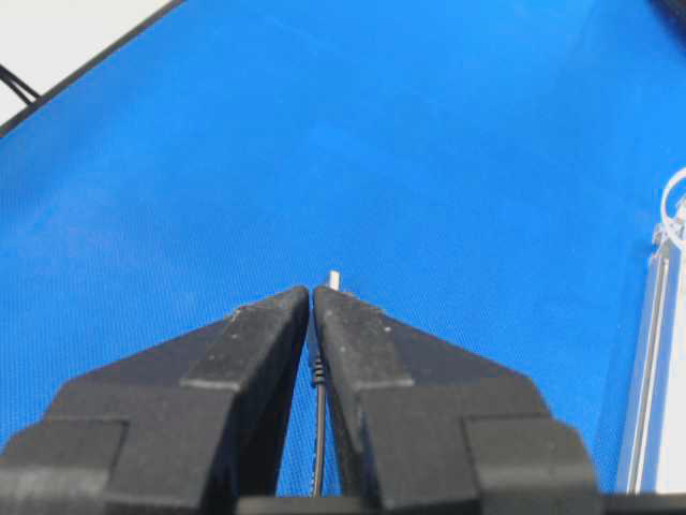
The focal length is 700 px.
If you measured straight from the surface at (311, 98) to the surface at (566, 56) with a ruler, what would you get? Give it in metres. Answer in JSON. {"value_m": 0.169}
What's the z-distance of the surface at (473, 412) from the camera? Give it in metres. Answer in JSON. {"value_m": 0.077}
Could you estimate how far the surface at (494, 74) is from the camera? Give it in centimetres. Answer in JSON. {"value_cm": 39.0}
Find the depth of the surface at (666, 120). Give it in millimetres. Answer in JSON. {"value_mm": 392}
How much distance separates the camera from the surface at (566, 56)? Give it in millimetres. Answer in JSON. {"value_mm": 415}
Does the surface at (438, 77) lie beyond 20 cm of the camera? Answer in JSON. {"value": true}
